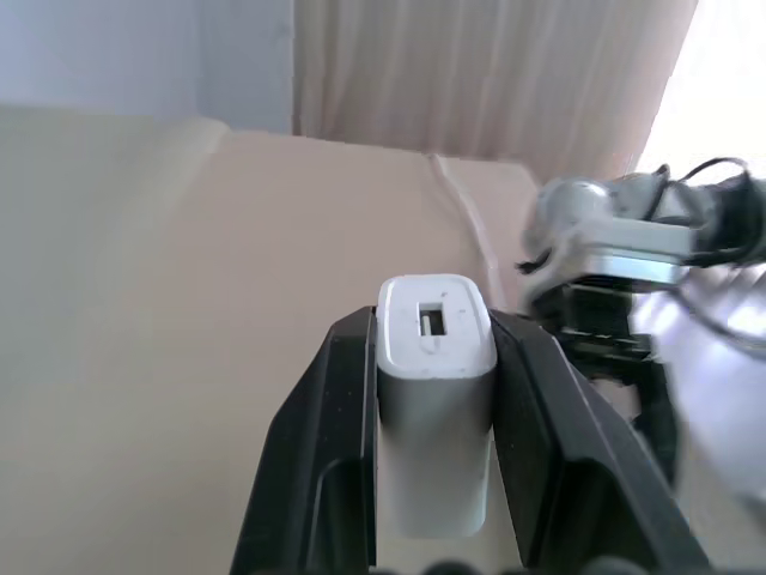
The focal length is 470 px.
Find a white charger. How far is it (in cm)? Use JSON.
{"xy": [437, 353], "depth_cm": 8.2}
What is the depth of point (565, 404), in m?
0.064
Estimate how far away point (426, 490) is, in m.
0.094
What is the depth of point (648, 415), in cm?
22.8
